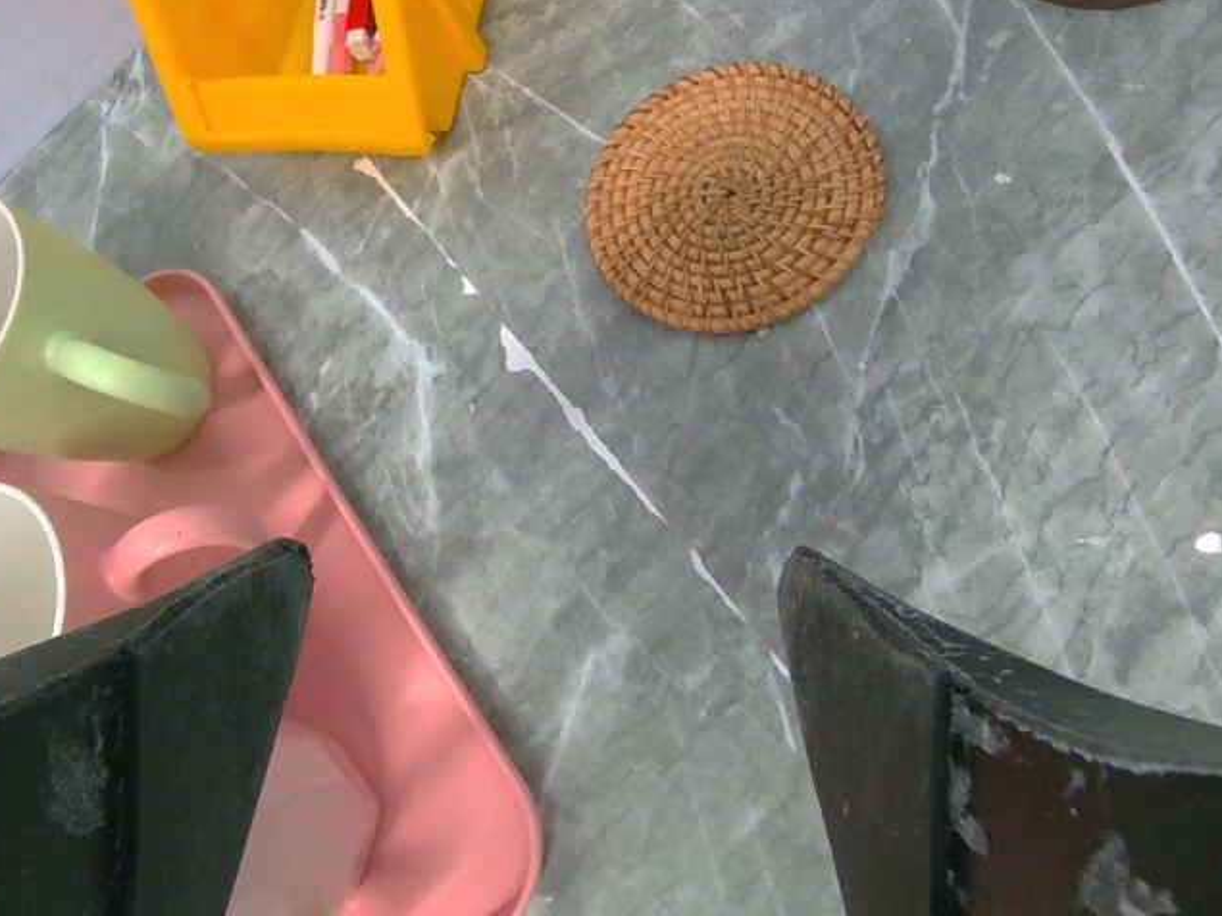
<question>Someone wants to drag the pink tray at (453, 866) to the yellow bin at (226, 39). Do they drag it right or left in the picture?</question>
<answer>Left</answer>
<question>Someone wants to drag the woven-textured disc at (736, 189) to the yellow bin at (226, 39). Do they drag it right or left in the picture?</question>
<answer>Left</answer>
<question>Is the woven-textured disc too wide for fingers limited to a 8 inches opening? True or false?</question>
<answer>False</answer>
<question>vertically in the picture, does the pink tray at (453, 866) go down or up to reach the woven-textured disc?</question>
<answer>Up</answer>
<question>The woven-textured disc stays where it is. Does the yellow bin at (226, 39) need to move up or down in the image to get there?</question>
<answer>Down</answer>
